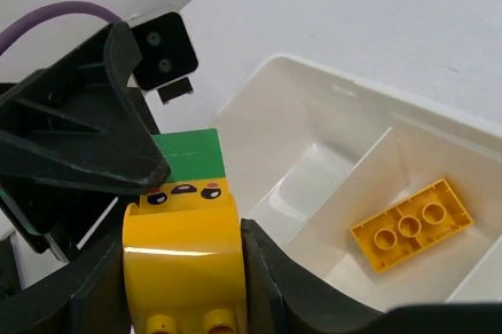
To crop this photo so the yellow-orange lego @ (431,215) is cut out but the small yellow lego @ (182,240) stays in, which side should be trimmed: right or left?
Right

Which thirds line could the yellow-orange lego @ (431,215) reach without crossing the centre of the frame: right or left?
Right

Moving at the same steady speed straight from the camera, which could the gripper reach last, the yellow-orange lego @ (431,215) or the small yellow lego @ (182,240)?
The yellow-orange lego

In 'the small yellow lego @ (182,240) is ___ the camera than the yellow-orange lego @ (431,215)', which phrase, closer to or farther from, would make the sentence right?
Closer to

